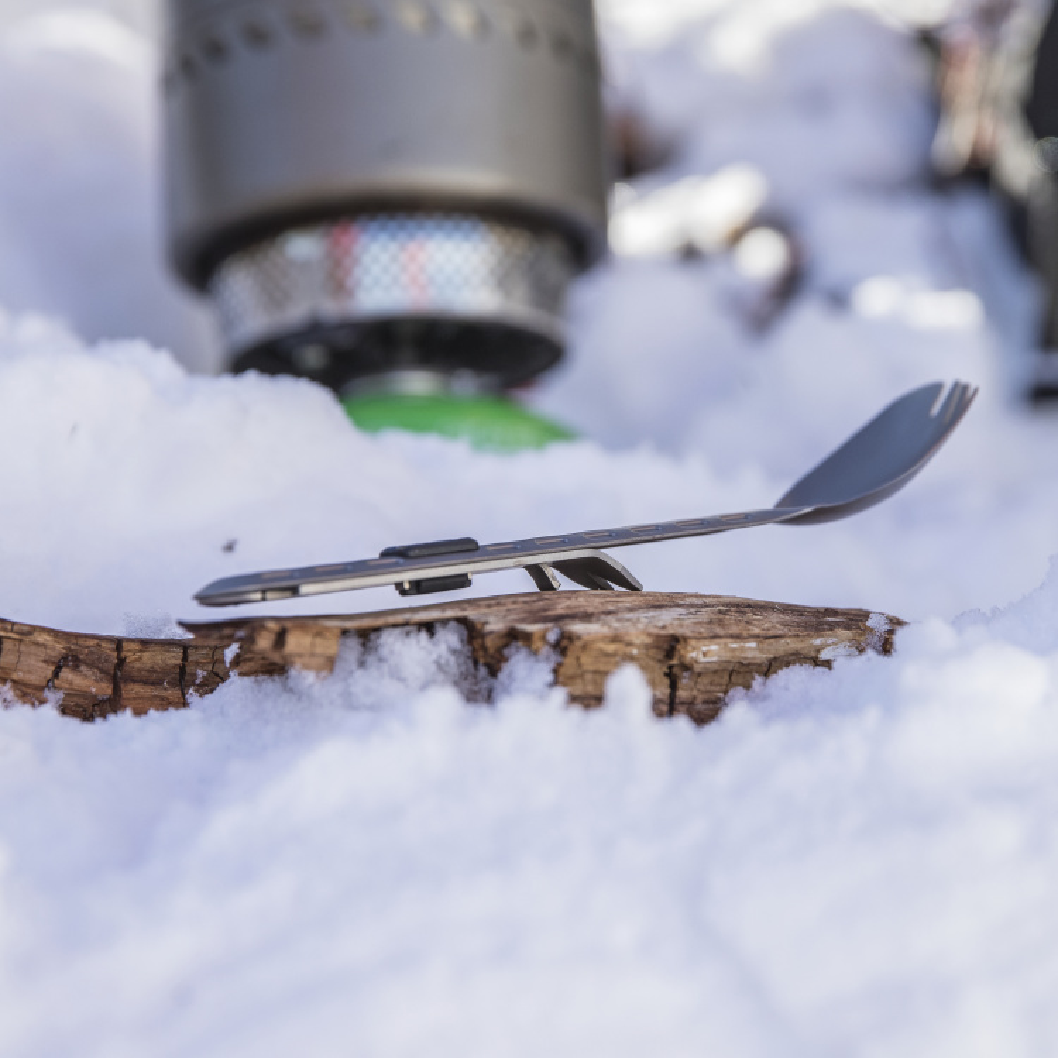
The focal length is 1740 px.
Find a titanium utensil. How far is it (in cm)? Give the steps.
Location: (596, 569)
Edge pixels: (195, 597), (968, 405)
Size in the image = √((968 − 195)² + (597 − 405)²) = 796 px
Physical size ≈ 15.8 cm
Distance from the camera = focal length × physical size ÷ size in the image = 1740 × 15.8 ÷ 796 = 34.5 cm
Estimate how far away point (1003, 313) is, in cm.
67.2
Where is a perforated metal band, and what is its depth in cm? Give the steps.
Location: (395, 275)
Edge pixels: (209, 287), (573, 267)
Size in the image = √((573 − 209)² + (287 − 267)²) = 365 px
Physical size ≈ 10.9 cm
Distance from the camera = focal length × physical size ÷ size in the image = 1740 × 10.9 ÷ 365 = 52.0 cm
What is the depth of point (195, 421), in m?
0.375
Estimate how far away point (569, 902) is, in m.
0.286
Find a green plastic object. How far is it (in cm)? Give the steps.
Location: (459, 419)
Edge pixels: (343, 402), (574, 436)
Size in the image = √((574 − 343)² + (436 − 402)²) = 233 px
Physical size ≈ 7.0 cm
Distance from the camera = focal length × physical size ÷ size in the image = 1740 × 7.0 ÷ 233 = 52.3 cm
